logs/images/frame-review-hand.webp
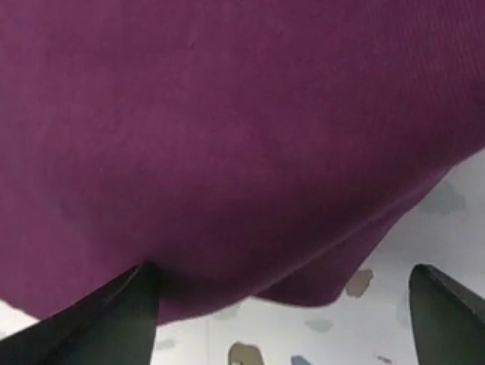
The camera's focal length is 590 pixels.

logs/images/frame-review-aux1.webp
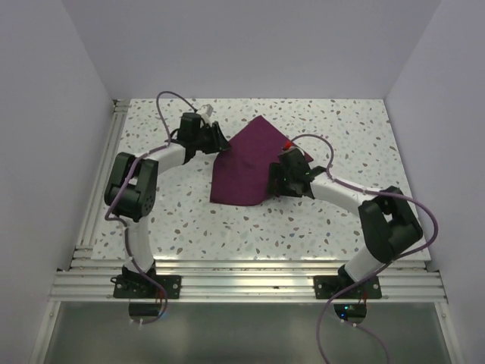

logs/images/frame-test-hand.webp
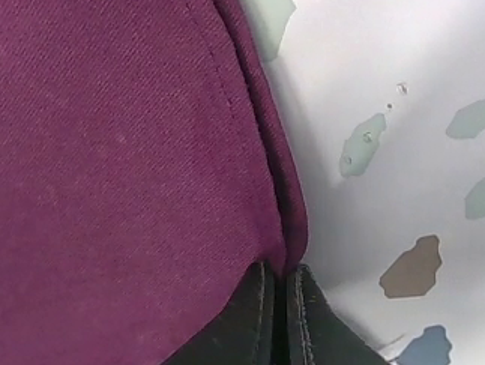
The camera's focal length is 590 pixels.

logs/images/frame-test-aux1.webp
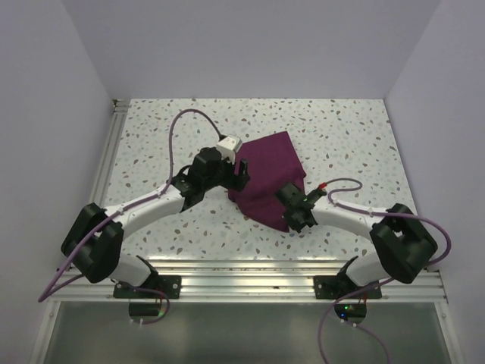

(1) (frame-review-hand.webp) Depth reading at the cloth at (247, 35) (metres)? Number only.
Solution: 0.108
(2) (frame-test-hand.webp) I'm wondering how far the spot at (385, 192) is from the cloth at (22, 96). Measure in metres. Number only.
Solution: 0.085
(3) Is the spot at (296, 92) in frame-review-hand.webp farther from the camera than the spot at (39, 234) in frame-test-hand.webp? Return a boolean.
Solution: false
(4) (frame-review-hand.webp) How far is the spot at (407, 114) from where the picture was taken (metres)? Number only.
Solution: 0.097
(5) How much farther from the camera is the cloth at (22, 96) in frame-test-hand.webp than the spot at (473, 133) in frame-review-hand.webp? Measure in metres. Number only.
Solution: 0.045
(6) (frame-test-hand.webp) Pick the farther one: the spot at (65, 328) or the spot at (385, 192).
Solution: spot at (65, 328)
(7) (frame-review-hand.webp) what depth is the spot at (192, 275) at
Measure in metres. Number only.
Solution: 0.137
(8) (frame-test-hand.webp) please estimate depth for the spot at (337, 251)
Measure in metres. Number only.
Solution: 0.143
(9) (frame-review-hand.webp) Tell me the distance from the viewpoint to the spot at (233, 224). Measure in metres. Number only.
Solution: 0.121
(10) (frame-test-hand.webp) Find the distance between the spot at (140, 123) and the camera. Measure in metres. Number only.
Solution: 0.135
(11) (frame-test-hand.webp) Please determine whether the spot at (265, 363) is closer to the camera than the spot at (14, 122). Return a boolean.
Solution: true
